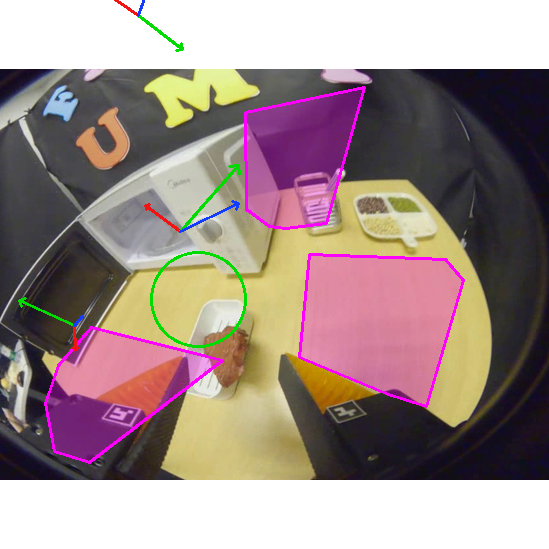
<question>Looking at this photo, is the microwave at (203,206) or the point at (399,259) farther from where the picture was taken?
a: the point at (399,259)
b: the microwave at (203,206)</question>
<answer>a</answer>
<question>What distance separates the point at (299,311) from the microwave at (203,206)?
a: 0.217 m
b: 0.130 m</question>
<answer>a</answer>
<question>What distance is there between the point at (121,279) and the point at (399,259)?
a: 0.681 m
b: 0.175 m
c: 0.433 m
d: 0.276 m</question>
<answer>a</answer>
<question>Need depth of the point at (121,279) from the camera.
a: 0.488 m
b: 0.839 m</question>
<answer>a</answer>
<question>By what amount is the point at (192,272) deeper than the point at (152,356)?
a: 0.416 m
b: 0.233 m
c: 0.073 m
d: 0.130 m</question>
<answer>d</answer>
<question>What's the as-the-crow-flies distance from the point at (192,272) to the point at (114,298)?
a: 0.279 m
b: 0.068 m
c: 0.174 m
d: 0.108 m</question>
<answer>a</answer>
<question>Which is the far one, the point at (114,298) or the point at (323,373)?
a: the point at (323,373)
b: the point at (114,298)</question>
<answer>b</answer>
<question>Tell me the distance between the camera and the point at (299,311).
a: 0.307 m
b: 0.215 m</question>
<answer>a</answer>
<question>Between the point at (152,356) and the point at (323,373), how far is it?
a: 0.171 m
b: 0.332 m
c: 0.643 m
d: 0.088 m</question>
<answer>b</answer>
